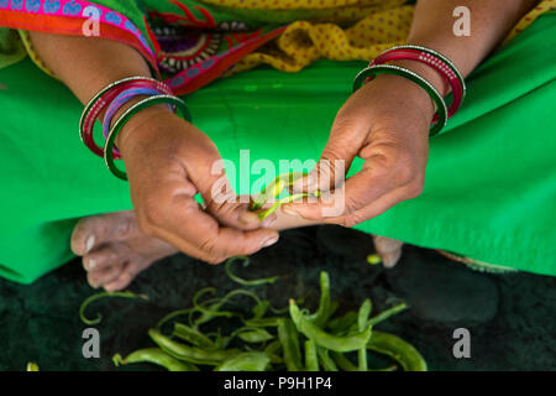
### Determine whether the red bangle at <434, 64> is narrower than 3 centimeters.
No.

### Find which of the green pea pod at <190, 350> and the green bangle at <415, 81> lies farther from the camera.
The green pea pod.

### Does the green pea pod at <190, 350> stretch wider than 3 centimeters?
No.

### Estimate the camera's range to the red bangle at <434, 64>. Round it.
Around 55 centimeters.

